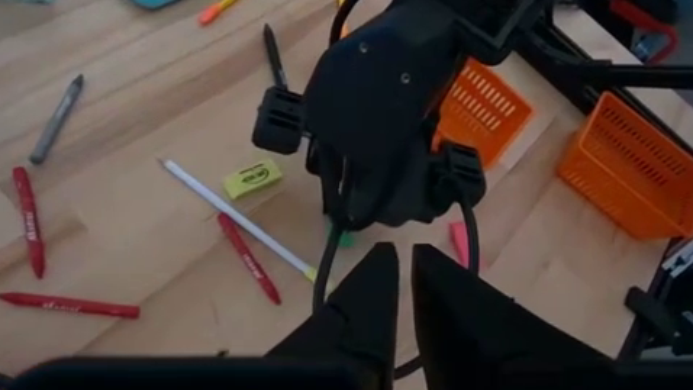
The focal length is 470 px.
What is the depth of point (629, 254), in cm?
52.2
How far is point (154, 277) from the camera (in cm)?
35.1
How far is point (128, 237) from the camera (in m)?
0.357
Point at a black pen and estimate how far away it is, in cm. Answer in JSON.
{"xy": [267, 29], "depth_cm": 48.5}
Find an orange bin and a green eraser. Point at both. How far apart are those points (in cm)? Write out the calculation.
Orange bin: pixel (625, 145), depth ~ 57.2 cm
Green eraser: pixel (254, 177), depth ~ 40.8 cm
Difference across the image ~ 41.7 cm
Depth difference = 57.2 - 40.8 = 16.4 cm
Total distance = sqrt(difference across the image**2 + depth difference**2) = sqrt(41.7**2 + 16.4**2) = 44.8 cm
